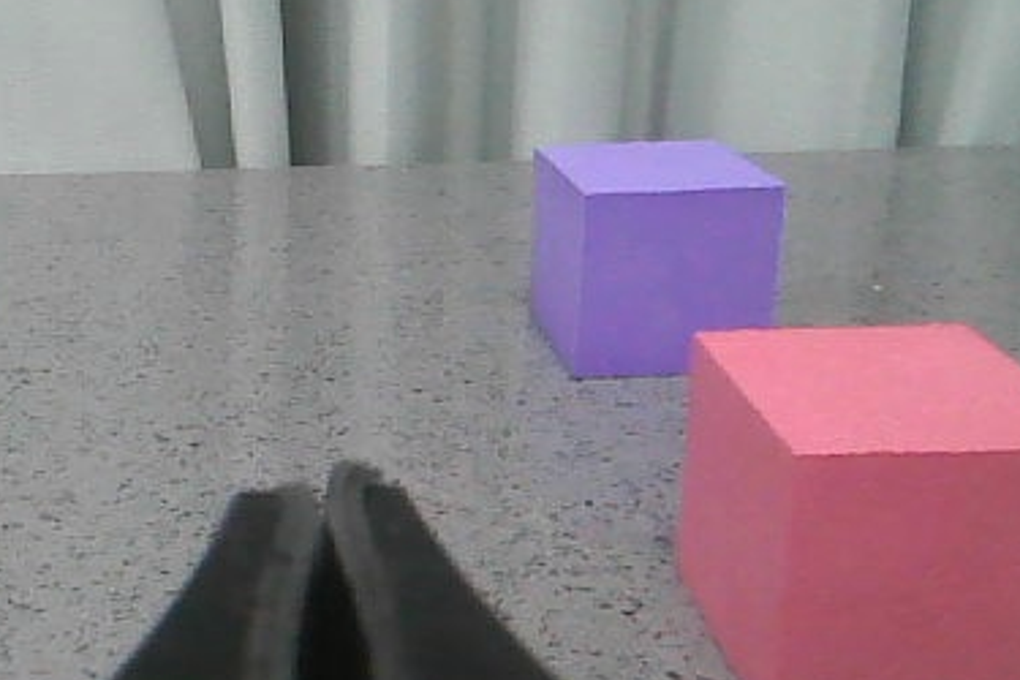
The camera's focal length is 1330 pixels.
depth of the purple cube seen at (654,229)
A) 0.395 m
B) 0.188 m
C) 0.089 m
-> A
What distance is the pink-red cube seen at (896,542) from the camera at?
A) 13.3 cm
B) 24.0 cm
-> B
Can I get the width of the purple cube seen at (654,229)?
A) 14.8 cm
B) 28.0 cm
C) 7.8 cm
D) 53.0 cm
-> C
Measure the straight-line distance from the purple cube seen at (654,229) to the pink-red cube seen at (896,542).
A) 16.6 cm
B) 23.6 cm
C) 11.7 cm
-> A
